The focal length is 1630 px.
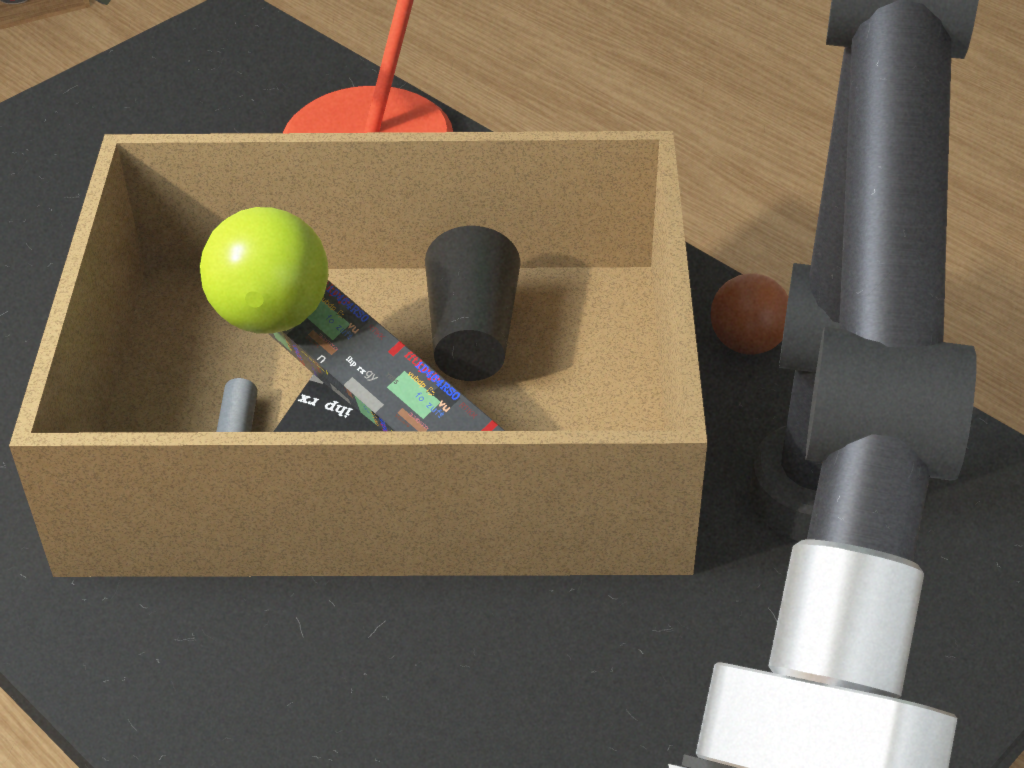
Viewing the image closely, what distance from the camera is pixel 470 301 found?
110.1cm

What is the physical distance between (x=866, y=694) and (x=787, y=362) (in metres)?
0.29

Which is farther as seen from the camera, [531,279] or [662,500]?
[531,279]

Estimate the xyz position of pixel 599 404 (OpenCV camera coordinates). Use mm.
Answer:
(60, 14, 1115)

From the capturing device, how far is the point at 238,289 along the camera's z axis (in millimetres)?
1012

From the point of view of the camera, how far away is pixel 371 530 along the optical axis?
0.98 metres

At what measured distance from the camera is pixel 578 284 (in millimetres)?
1204

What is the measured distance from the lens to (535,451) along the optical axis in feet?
3.06

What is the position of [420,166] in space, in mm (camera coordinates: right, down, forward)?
(-65, -154, 1152)

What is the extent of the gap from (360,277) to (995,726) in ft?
1.82

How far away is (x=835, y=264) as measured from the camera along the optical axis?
2.926ft

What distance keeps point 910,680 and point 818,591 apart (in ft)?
0.94

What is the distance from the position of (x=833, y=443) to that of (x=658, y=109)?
1990 millimetres

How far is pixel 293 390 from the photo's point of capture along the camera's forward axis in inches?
44.42

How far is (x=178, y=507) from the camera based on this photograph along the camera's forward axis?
0.97 metres

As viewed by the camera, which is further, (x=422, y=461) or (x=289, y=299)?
(x=289, y=299)

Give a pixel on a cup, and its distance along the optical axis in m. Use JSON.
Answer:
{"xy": [471, 300], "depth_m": 1.101}

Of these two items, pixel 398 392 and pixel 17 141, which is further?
pixel 17 141
